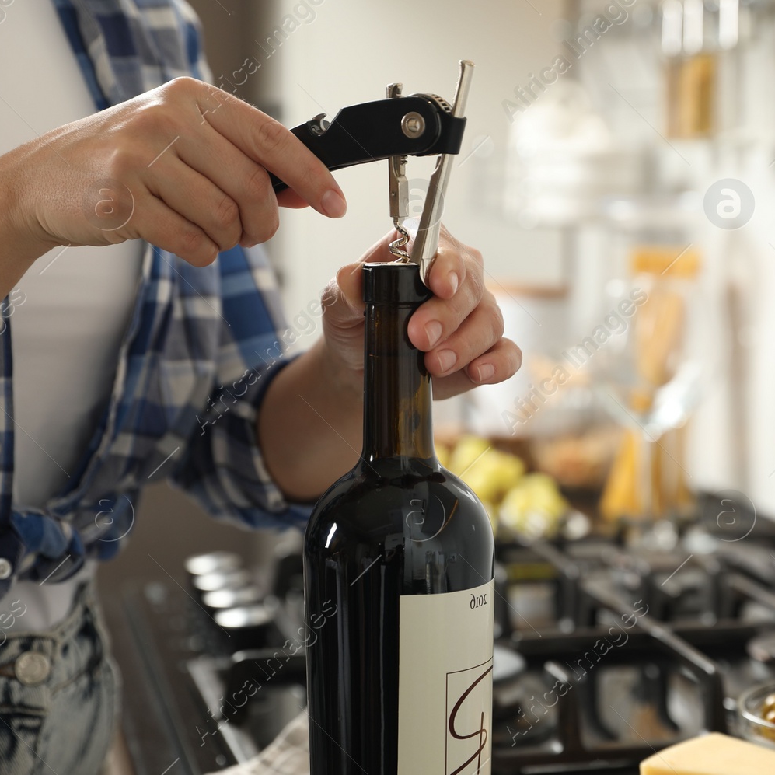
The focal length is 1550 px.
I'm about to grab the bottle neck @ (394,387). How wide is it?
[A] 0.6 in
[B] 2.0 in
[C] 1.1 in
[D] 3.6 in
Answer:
C
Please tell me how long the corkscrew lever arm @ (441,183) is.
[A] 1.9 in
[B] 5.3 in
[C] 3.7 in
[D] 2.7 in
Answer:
C
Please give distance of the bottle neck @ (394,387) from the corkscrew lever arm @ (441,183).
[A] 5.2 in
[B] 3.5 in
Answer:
B
